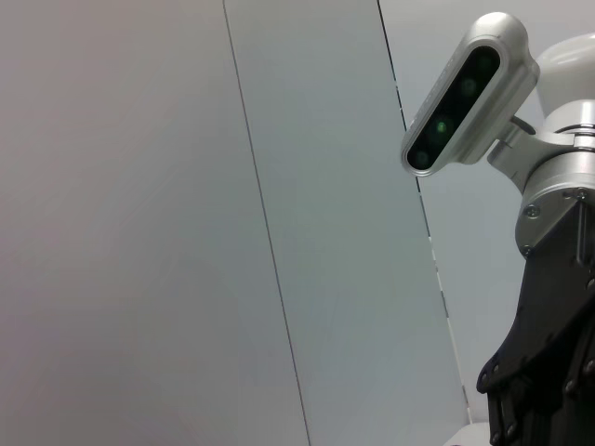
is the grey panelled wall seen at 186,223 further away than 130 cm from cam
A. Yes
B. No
B. No

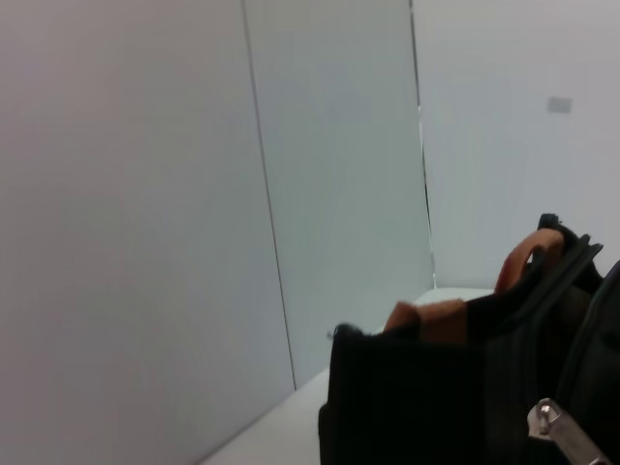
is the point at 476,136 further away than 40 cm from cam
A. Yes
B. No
A. Yes

